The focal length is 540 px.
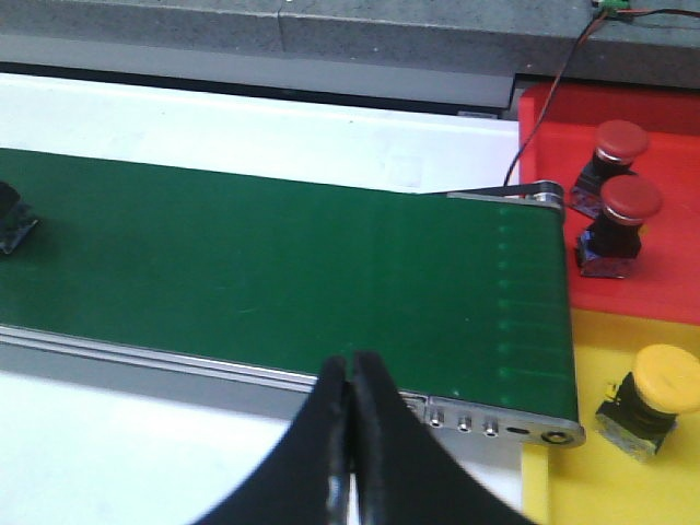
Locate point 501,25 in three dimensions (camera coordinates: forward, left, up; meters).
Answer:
(0.467, -0.133, 0.193)

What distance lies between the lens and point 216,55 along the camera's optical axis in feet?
1.804

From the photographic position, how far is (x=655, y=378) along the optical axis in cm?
28.0

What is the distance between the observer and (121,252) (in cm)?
35.7

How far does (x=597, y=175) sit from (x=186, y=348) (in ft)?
1.070

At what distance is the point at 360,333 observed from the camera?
313 millimetres

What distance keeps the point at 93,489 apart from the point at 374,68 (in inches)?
16.49

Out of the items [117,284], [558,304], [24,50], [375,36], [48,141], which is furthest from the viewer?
[24,50]

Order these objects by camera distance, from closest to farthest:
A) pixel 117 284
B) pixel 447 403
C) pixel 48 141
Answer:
pixel 447 403
pixel 117 284
pixel 48 141

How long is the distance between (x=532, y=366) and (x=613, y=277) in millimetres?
157

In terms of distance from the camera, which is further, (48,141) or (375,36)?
(48,141)

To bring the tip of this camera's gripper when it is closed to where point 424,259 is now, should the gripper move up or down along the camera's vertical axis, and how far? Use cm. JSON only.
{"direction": "up", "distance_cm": 2.6}

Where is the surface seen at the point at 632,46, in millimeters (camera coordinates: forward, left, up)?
(448, -236, 168)

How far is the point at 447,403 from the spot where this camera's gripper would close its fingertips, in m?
0.181

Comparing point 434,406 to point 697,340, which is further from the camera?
point 697,340

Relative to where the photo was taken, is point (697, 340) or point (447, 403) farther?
point (697, 340)

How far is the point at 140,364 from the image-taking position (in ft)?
1.063

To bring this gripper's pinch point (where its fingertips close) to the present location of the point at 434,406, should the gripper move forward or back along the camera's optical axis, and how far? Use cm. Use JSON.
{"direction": "forward", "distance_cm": 16.9}

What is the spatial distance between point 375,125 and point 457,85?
8.7cm

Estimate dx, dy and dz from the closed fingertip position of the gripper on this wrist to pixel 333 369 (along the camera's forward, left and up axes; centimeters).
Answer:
(-0.8, 0.6, 0.8)

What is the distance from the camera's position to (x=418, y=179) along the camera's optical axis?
487 mm

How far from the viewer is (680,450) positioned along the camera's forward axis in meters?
0.332

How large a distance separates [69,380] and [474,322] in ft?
0.912

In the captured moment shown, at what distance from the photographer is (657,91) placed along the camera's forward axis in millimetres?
486

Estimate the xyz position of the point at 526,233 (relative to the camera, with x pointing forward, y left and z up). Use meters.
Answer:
(0.354, -0.118, 0.011)

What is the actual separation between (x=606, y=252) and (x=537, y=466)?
0.554 ft

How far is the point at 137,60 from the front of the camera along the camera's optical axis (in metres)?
0.577
